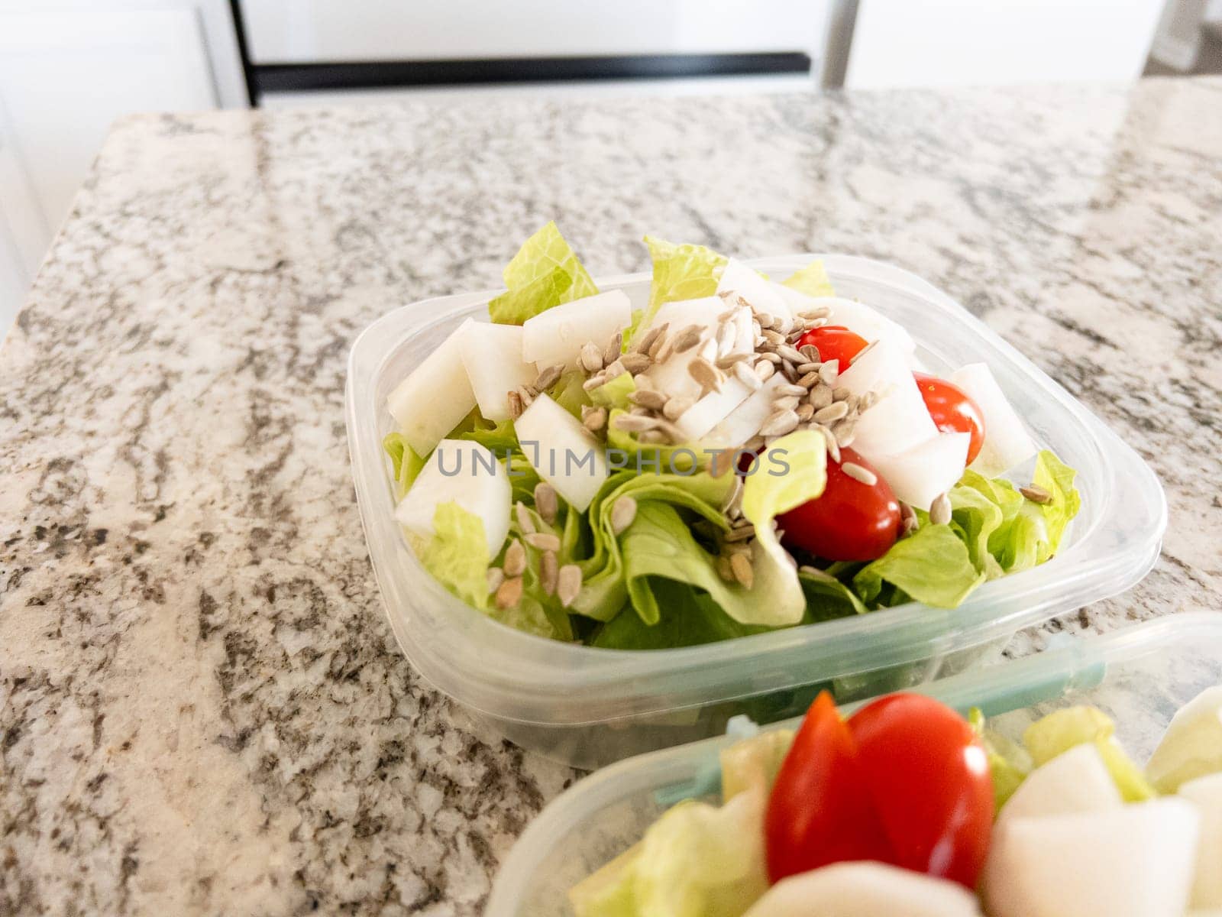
[INFO] the halved cherry tomato at (881, 792) distance from viewpoint: 17.4 cm.
[INFO] greater camera distance (the point at (302, 650), the clear plastic container at (763, 664)): The point at (302, 650).
[INFO] the chunk of white vegetable at (434, 395) camera range: 24.2 cm.
[INFO] measured distance the salad in container at (719, 493) to the red cherry tomato at (926, 785): 6.8 cm.
[INFO] the salad in container at (719, 493) depth from viewpoint: 21.8 cm.
